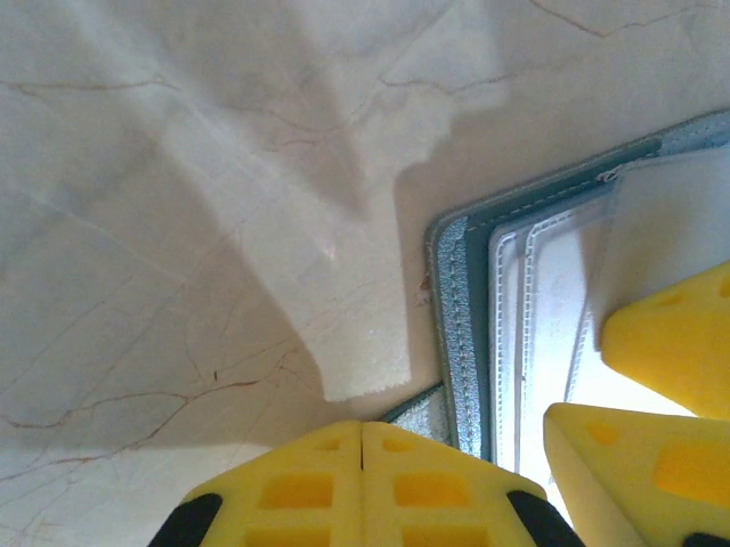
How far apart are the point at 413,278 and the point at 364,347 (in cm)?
1.7

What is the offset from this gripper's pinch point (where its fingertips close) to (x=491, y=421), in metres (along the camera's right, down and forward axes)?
(0.031, 0.000, 0.015)

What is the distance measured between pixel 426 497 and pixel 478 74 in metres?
0.069

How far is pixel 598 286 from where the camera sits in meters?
0.104

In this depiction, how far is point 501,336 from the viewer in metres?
0.096

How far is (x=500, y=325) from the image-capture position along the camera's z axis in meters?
0.095

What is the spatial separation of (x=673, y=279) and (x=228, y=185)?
0.377 feet

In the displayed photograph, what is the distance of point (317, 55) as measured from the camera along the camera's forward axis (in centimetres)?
6.1

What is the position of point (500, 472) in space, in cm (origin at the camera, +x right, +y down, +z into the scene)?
(2.2, 3.0, 6.8)

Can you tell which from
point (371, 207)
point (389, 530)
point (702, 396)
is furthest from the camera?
point (702, 396)

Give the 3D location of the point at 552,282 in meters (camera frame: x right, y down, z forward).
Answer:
(0.042, 0.002, 0.096)

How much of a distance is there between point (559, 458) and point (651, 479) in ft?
0.057

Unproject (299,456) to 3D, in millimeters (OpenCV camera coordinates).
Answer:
(-10, 30, 74)

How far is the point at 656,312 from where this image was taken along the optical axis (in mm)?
99

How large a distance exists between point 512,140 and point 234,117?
0.050 meters

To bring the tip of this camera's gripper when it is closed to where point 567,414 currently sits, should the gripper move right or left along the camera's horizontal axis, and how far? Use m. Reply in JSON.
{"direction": "right", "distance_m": 0.036}

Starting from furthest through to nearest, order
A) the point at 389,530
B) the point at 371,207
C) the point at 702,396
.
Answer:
1. the point at 702,396
2. the point at 371,207
3. the point at 389,530

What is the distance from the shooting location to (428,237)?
3.27 inches

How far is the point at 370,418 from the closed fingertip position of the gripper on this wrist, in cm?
0.7

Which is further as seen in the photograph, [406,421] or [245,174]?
[406,421]

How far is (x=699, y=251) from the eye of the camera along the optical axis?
116mm

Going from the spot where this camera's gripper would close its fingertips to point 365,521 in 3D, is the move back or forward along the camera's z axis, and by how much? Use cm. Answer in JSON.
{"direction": "back", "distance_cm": 3.6}

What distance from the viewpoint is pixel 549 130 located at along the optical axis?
0.276 feet

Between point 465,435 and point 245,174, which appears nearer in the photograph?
point 245,174

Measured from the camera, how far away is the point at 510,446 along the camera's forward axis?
11.4 centimetres

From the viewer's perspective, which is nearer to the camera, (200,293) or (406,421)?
(200,293)

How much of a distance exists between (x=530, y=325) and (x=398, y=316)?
0.032 meters
